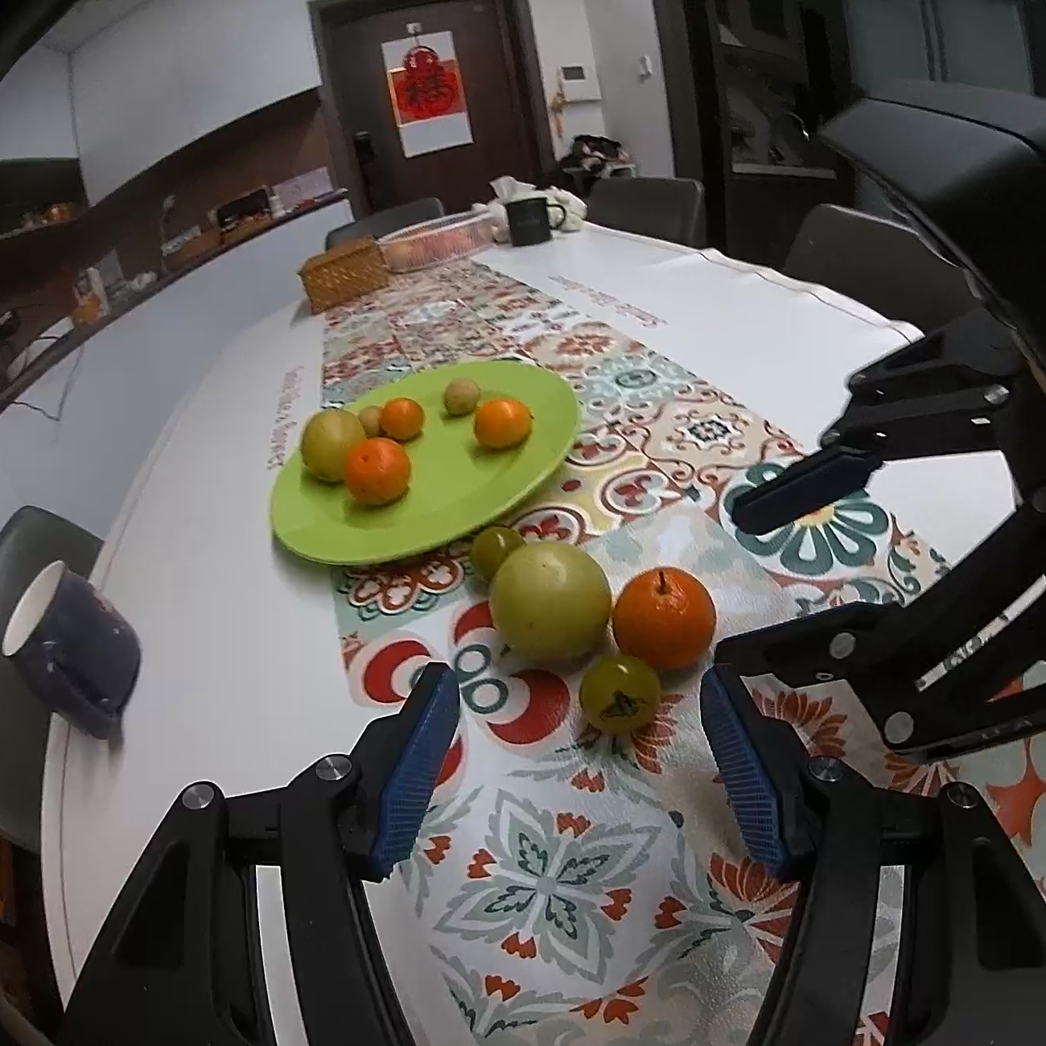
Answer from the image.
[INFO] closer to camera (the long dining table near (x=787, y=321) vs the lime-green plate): The lime-green plate.
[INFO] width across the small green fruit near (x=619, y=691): 0.029 meters.
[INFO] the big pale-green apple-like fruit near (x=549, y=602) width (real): 0.047 meters.
